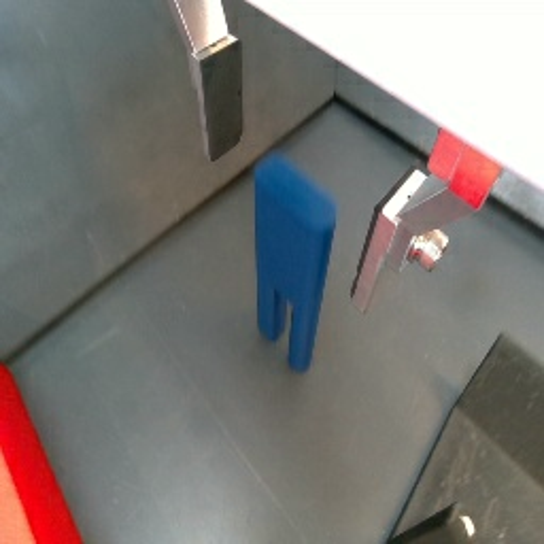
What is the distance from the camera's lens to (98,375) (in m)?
0.21

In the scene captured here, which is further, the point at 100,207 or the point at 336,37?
the point at 100,207

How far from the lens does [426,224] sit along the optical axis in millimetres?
97

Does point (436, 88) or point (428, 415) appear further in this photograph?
point (428, 415)

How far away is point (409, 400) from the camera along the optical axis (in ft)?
0.66

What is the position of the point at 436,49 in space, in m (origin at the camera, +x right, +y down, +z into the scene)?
(0.035, -0.034, 0.067)

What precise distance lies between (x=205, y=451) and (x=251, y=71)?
9.14 inches

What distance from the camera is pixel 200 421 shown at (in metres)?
0.20

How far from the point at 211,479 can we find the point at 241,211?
6.10 inches

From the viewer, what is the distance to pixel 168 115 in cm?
25.2

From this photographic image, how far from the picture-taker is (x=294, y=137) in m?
0.32

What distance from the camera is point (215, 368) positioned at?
21.1 centimetres

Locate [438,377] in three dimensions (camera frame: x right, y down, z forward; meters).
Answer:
(0.109, 0.049, 0.209)

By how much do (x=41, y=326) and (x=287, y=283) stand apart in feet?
0.54

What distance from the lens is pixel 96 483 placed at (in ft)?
0.59

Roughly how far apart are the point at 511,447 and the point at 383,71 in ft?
0.60

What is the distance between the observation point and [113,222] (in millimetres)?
234

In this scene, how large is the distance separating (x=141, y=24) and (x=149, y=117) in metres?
0.05

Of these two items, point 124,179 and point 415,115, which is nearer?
point 124,179

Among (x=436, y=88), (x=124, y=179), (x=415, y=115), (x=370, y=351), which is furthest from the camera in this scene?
(x=415, y=115)

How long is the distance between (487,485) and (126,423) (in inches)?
7.87

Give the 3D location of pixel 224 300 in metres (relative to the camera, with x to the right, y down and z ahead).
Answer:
(-0.029, 0.014, 0.234)

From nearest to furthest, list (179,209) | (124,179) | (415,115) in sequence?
(124,179) < (179,209) < (415,115)
